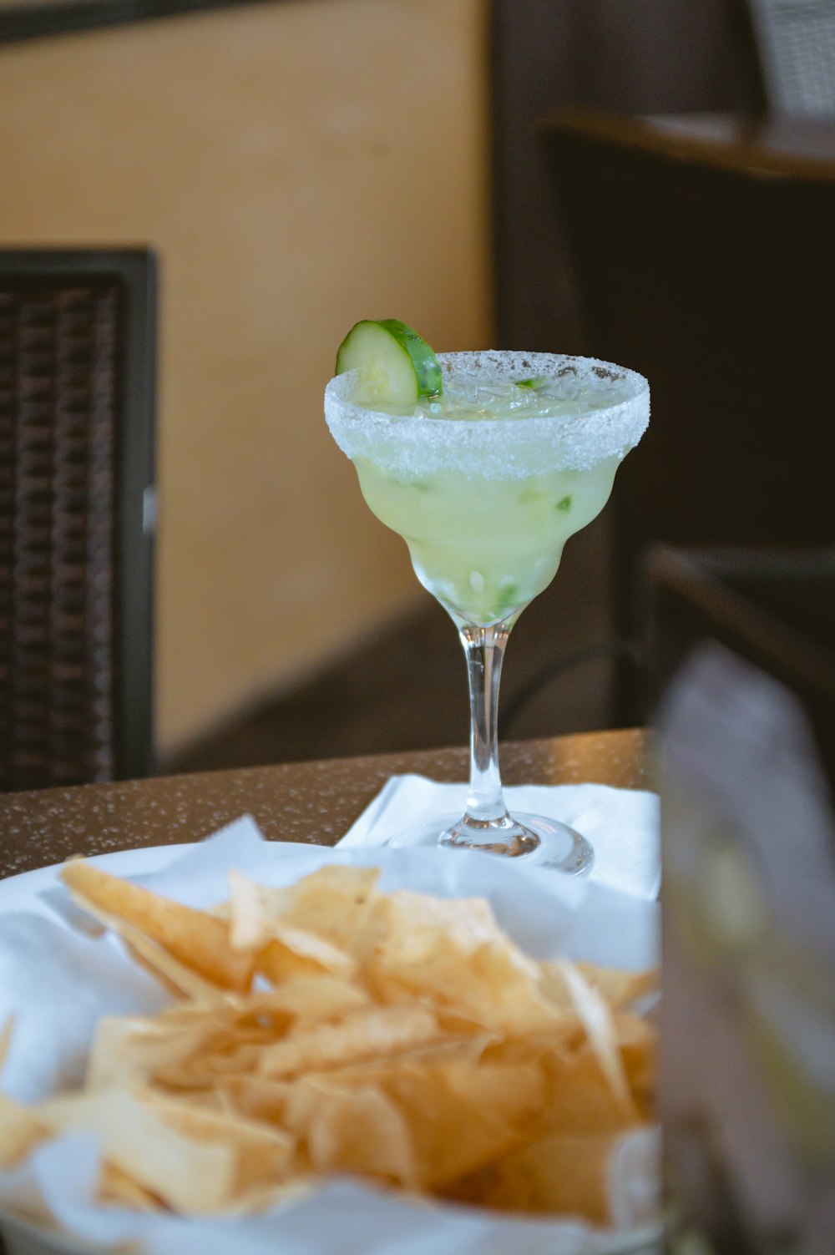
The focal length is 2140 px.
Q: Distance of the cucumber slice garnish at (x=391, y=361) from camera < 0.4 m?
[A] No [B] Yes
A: A
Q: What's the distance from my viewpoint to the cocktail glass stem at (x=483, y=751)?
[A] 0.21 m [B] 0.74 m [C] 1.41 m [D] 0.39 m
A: B
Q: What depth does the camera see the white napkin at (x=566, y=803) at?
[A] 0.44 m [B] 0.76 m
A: B
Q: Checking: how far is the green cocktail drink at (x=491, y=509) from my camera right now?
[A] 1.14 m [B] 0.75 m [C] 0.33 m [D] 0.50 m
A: B
